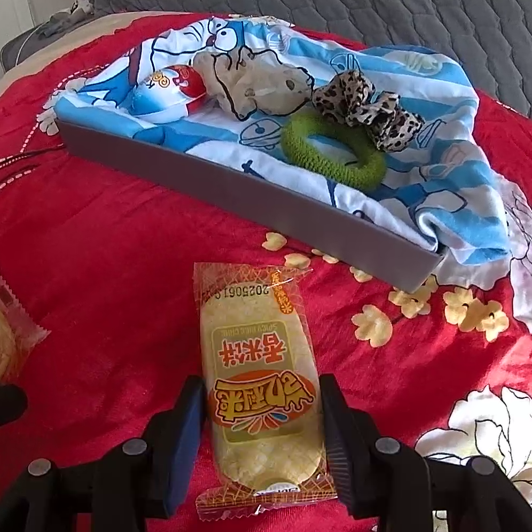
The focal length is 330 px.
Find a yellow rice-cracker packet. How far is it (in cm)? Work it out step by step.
Pixel: (260, 375)
Edges: (208, 391), (319, 390)
Size in pixels = √((319 − 208)² + (391 − 390)²) = 111 px
Actual size ≈ 3.7 cm
Depth = focal length × actual size / size in pixels = 330 × 3.7 / 111 = 11.0 cm
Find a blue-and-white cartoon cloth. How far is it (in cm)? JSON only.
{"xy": [436, 196], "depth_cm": 15.1}
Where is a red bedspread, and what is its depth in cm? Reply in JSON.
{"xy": [94, 250], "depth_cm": 18.2}
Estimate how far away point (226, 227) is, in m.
0.189
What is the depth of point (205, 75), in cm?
18.4
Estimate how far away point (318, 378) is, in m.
0.112
